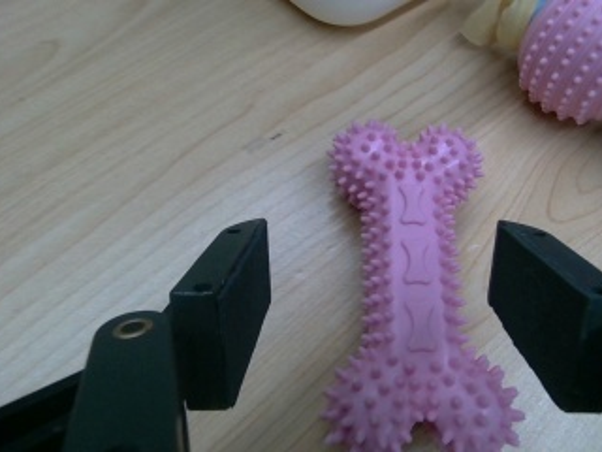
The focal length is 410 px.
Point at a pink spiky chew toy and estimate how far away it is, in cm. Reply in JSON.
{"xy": [412, 381], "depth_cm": 11.5}
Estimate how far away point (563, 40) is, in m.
0.158
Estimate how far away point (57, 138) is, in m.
0.176
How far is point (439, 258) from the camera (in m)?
0.133
